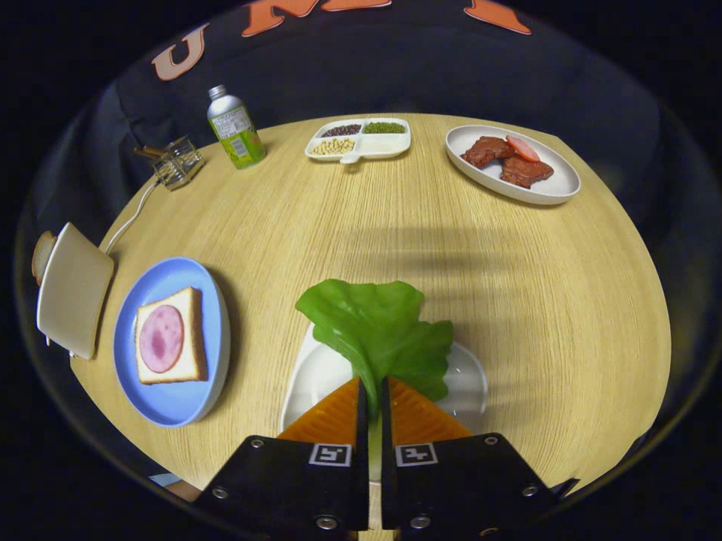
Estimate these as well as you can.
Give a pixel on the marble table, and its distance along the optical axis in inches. No marble table in this image.
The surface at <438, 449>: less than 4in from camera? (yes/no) Yes.
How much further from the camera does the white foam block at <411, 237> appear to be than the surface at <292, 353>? Not in this picture.
